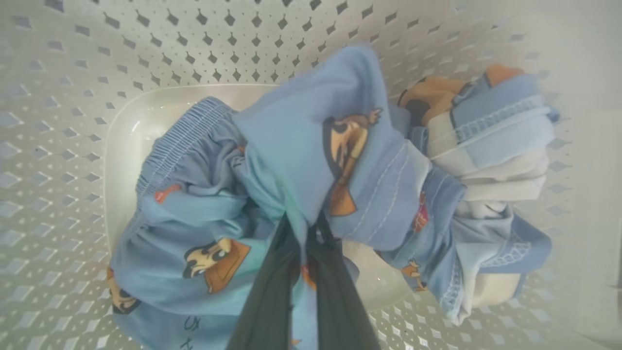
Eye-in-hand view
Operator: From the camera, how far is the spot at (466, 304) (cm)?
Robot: 12.5 cm
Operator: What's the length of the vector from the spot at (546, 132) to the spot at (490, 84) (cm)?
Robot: 3.2 cm
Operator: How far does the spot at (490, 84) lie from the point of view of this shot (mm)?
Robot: 112 mm
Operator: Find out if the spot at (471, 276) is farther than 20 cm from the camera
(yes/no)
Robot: no
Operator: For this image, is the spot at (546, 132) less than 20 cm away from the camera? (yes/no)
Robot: yes
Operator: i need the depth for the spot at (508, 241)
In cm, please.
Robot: 10.9 cm
